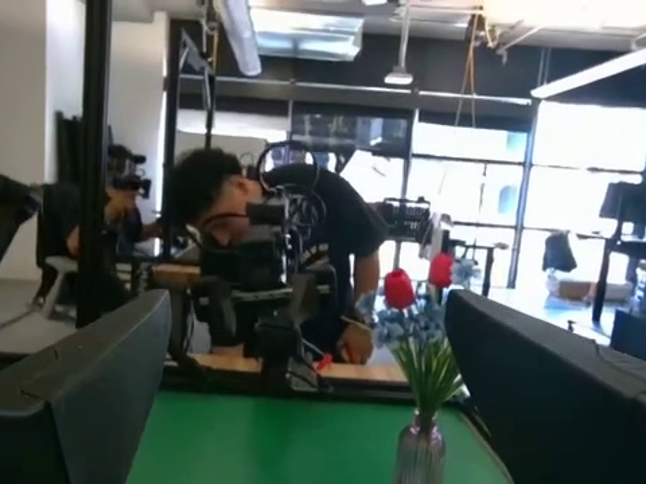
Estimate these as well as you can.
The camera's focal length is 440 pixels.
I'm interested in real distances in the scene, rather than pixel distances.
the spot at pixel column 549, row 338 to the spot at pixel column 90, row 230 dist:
82.7cm
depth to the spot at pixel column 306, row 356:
86.6cm
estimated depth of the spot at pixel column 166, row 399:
71.9cm
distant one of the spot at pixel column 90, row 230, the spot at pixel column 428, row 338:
the spot at pixel column 90, row 230
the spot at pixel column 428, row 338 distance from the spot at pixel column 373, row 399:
32.3cm
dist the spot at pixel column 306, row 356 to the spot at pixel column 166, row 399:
27.7cm
